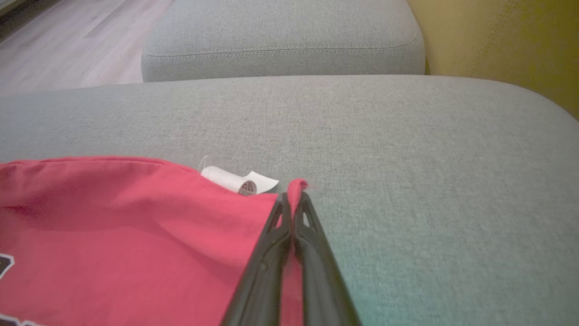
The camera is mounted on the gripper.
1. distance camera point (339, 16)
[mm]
approx. 380 mm
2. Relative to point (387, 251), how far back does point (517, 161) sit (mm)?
approx. 38 mm
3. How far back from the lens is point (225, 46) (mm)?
approx. 384 mm
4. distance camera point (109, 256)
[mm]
approx. 143 mm
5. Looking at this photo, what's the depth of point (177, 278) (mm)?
approx. 136 mm
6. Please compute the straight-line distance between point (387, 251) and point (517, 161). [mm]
approx. 150 mm
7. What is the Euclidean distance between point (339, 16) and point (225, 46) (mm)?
approx. 205 mm
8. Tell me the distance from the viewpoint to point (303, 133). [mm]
approx. 205 mm
